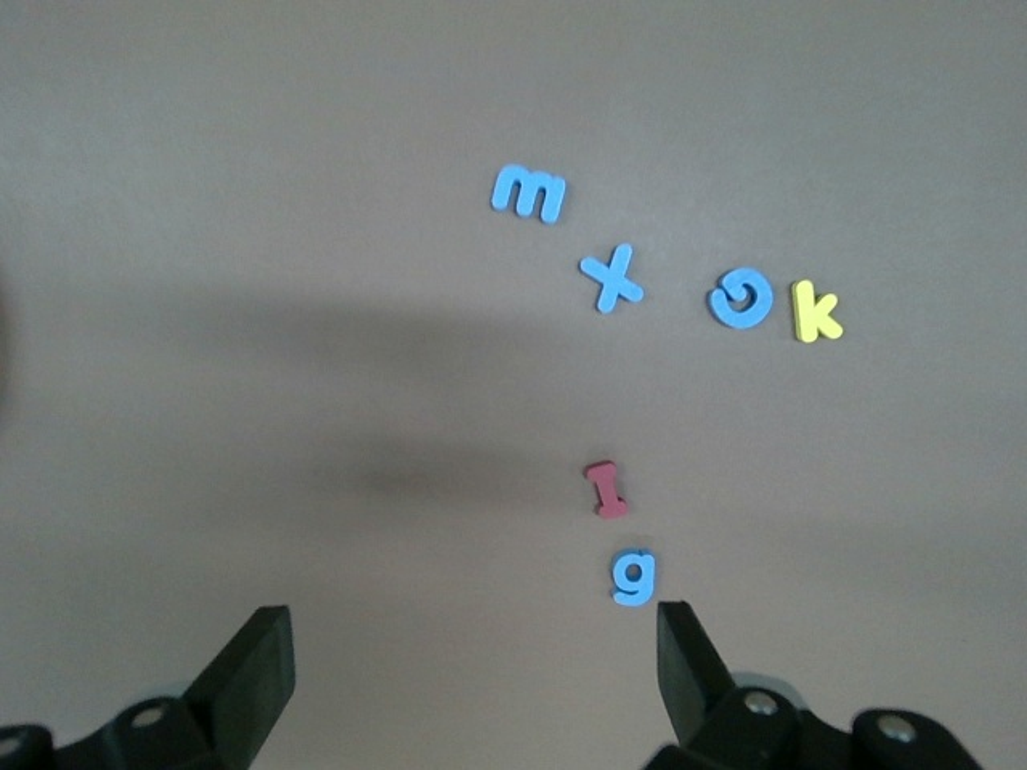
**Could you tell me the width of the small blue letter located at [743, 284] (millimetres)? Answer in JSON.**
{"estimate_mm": 31}

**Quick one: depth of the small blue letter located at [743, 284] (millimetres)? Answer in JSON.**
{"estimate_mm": 334}

